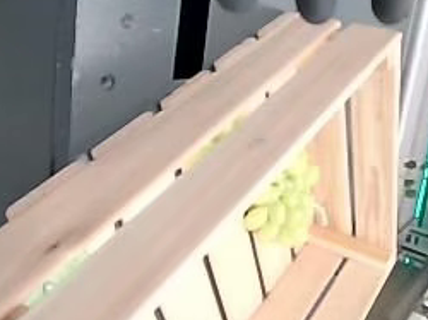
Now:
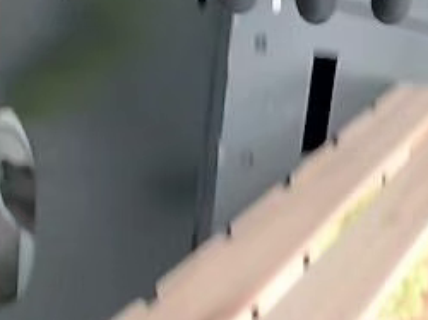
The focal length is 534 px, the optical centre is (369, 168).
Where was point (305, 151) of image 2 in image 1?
[178, 79]
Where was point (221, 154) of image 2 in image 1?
[75, 74]
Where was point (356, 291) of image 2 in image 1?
[214, 208]
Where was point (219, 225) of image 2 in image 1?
[79, 150]
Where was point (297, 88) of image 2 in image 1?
[161, 4]
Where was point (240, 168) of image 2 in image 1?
[98, 90]
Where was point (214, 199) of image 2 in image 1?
[70, 122]
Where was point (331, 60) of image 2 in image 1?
out of view
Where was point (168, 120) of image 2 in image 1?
[19, 37]
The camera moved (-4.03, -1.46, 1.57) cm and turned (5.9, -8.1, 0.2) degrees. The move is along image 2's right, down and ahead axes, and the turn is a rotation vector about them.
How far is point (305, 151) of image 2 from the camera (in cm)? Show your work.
Match in image 1: (178, 79)
Lens distortion: small
With the camera's turn undone = (178, 79) rotated by (-5.9, 8.1, -0.2) degrees = (261, 138)
Parallax in x = 261 - 305 = -44 px
Pixels from centre = 261 - 369 = -108 px
Depth = (focal length * move right - pixels from centre * move ahead) / parallax = (534 * (-4.03) - (-108) * 1.57) / (-44) = (-2152.02 - (-169.56)) / (-44) = -1982.46 / (-44) = 45.1 cm
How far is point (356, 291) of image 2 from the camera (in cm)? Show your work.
Match in image 1: (214, 208)
Lens distortion: small
With the camera's turn undone = (214, 208) rotated by (-5.9, 8.1, -0.2) degrees = (292, 262)
Parallax in x = 292 - 356 = -64 px
Pixels from centre = 292 - 369 = -77 px
Depth = (focal length * move right - pixels from centre * move ahead) / parallax = (534 * (-4.03) - (-77) * 1.57) / (-64) = (-2152.02 - (-120.89)) / (-64) = -2031.13 / (-64) = 31.7 cm
